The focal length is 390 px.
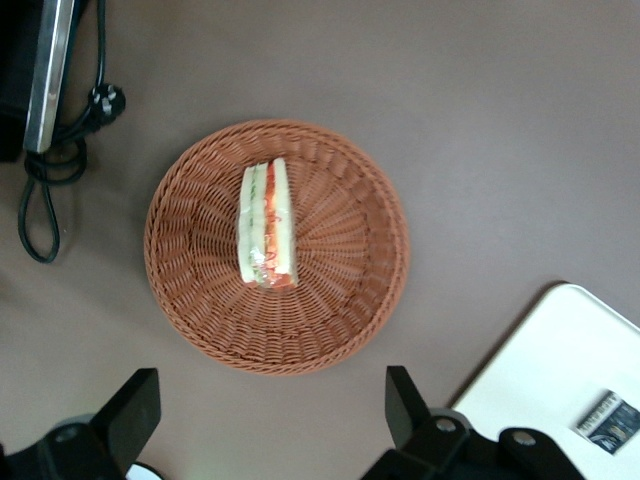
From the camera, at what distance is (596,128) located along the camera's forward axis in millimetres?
463

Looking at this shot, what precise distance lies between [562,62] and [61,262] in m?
0.648

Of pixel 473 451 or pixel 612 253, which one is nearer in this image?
pixel 473 451

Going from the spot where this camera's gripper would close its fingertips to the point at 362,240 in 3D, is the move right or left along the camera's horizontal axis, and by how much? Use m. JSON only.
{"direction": "right", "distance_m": 0.060}

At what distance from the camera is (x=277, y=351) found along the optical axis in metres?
0.474

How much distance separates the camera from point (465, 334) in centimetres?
51.7

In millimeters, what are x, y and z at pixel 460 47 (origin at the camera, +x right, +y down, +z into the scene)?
(157, -225, 439)

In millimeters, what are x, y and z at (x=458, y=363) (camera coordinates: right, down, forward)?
(185, 161, 526)

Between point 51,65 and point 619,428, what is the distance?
789mm

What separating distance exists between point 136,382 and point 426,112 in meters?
0.424

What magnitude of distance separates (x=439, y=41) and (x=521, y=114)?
13.0cm

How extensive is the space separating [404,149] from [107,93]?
13.30 inches

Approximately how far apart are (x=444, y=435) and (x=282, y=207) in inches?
12.28

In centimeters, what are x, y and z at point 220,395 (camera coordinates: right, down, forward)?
(-14.0, 20.5, 52.7)

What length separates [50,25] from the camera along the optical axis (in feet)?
1.074

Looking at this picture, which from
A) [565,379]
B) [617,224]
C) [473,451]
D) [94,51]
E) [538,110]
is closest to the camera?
[473,451]

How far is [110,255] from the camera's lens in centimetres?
48.0

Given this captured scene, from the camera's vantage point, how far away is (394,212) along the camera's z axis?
0.426 metres

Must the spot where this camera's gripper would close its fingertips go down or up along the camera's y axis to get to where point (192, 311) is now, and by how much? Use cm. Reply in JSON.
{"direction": "down", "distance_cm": 2.7}

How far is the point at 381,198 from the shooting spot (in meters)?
0.422

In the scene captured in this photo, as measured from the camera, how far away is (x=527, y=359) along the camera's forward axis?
0.526 metres

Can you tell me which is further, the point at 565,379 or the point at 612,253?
the point at 565,379

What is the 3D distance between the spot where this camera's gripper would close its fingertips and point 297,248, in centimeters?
30.5

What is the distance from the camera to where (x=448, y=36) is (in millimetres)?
436

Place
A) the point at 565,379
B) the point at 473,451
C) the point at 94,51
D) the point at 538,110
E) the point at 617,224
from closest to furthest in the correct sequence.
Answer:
the point at 473,451
the point at 94,51
the point at 538,110
the point at 617,224
the point at 565,379

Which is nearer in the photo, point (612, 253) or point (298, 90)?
point (298, 90)

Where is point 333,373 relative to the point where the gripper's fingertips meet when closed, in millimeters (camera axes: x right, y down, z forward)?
(26, 121, 360)
